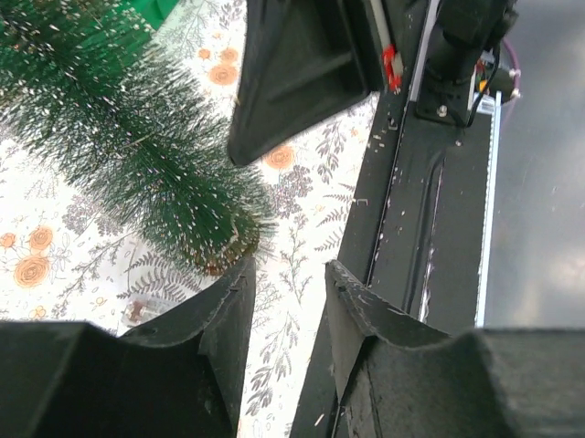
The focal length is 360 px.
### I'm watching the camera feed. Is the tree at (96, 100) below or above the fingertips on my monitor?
above

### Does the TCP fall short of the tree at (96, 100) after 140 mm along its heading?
no

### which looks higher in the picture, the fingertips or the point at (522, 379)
the fingertips

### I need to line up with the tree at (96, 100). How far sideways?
left by 11.2 cm

